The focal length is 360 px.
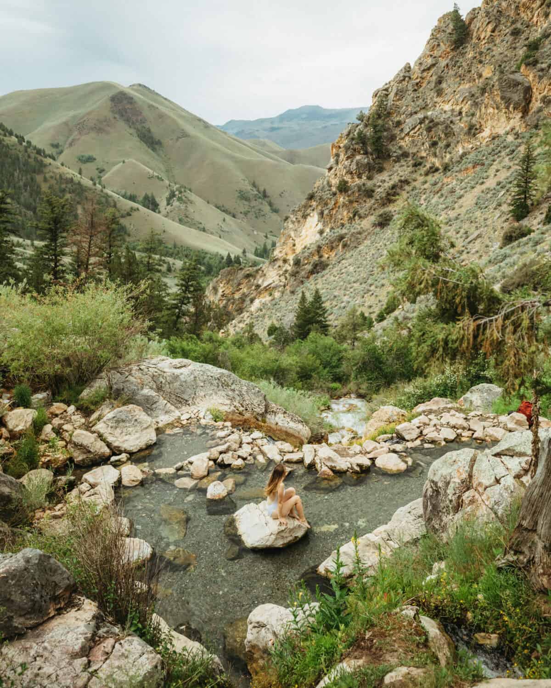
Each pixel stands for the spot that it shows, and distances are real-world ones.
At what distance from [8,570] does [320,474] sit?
5912 mm

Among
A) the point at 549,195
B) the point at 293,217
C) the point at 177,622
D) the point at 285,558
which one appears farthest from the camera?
the point at 293,217

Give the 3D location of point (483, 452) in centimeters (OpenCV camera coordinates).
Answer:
(287, 150, 496)

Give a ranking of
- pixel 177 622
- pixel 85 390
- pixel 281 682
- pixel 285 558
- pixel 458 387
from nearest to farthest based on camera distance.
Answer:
pixel 281 682
pixel 177 622
pixel 285 558
pixel 85 390
pixel 458 387

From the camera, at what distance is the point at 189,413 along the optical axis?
10148 millimetres

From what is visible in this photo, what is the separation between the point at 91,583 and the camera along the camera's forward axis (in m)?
3.03

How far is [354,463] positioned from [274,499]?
2.79 m

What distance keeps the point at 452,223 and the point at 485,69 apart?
71.3 ft

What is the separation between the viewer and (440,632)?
2537 millimetres

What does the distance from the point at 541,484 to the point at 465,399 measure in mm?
8811

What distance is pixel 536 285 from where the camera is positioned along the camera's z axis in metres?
11.6

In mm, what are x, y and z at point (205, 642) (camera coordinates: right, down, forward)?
(-758, 3231, 3898)

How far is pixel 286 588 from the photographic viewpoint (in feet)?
15.3

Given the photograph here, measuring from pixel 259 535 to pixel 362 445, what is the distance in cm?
414

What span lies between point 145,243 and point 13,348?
2077 cm

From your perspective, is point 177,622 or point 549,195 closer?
point 177,622

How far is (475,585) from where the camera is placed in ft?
9.45

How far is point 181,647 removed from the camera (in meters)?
3.25

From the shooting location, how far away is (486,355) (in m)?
5.47

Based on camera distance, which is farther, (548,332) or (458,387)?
(458,387)

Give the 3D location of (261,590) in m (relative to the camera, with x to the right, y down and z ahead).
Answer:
(-0.18, 3.18, 4.64)

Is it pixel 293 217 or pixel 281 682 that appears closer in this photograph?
pixel 281 682

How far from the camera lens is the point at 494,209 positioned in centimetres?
3069
